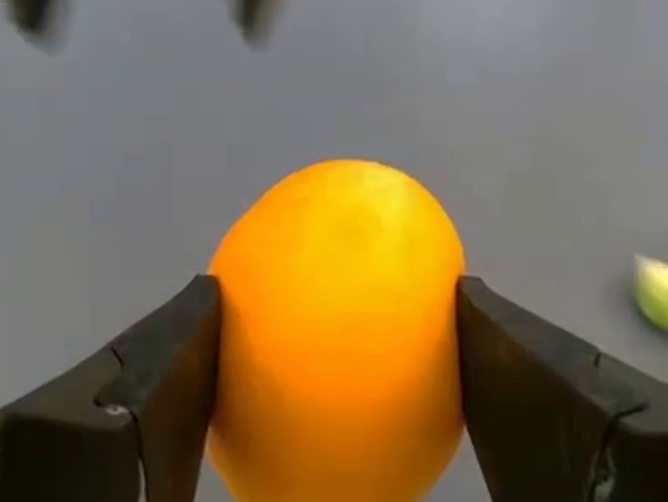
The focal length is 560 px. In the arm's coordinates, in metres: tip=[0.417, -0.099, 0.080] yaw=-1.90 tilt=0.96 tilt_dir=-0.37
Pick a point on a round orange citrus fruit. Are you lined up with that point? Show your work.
Round orange citrus fruit: pixel (337, 324)
Where the gripper would land if it went straight down: (338, 307)
Gap right in the picture ≈ -0.003 m
Gap up in the picture ≈ -0.013 m
Picture right, in the arm's axes = (cos(yaw), sin(yaw)) = (cos(-1.90), sin(-1.90)) = (-0.323, -0.946)
Picture up, in the arm's axes = (-sin(yaw), cos(yaw)) = (0.946, -0.323)
Move = gap right × picture right + gap up × picture up = -0.003 × (-0.323, -0.946) + (-0.013) × (0.946, -0.323) = (-0.011, 0.007) m
Goal = tip + move = (0.417, -0.099) + (-0.011, 0.007) = (0.406, -0.092) m
Distance to move = √((-0.011)² + 0.007²) = 0.013 m
Lined up (within 0.02 m)? 0.013 < 0.02, so yes
